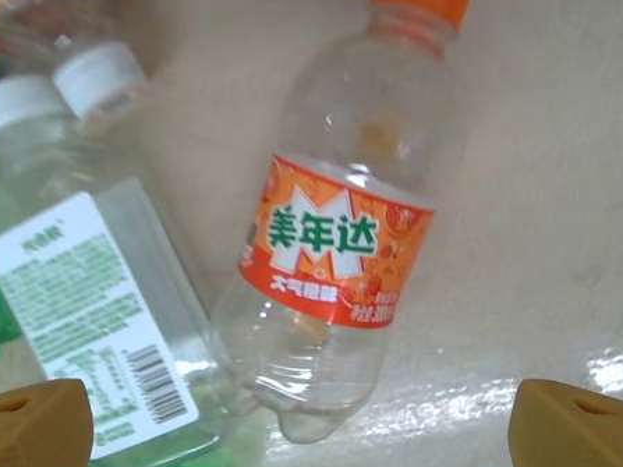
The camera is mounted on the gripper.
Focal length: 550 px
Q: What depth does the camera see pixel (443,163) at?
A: Somewhere near 211 mm.
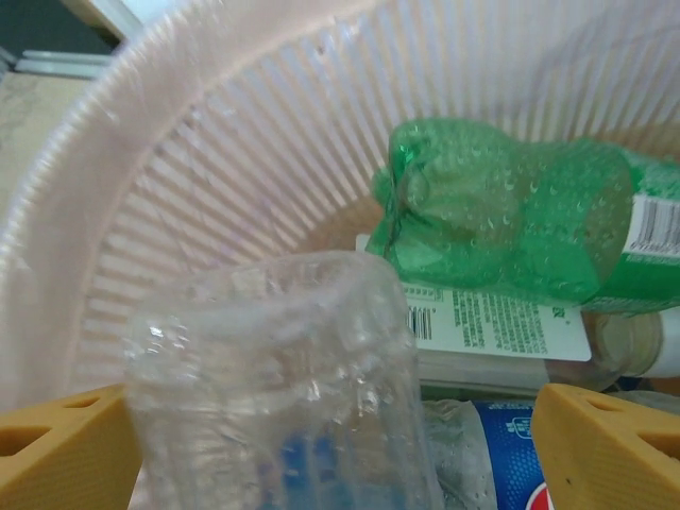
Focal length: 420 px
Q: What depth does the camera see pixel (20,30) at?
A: Somewhere near 696 mm.
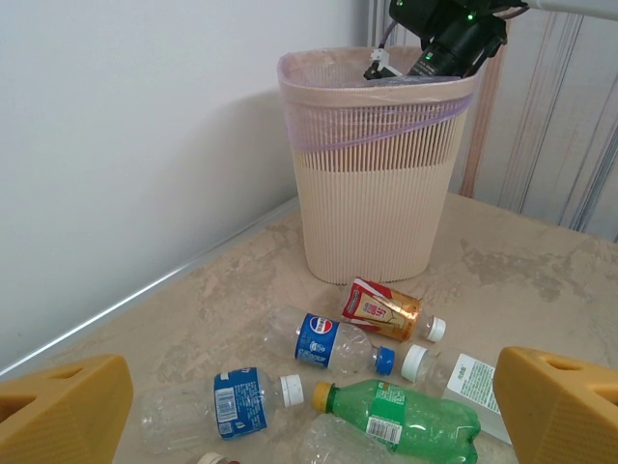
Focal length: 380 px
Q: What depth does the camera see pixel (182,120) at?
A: Somewhere near 633 mm.
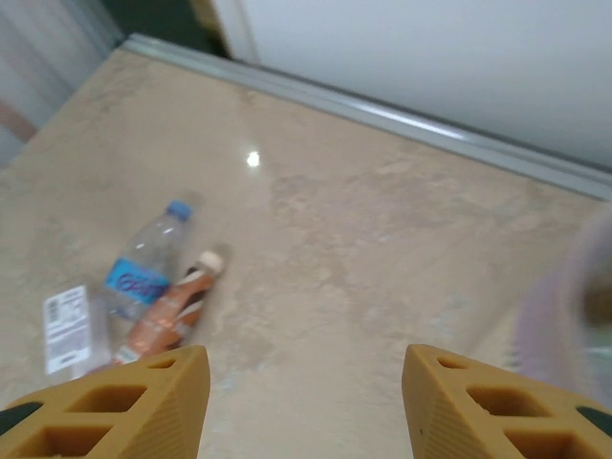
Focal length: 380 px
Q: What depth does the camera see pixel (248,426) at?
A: Somewhere near 409 mm.
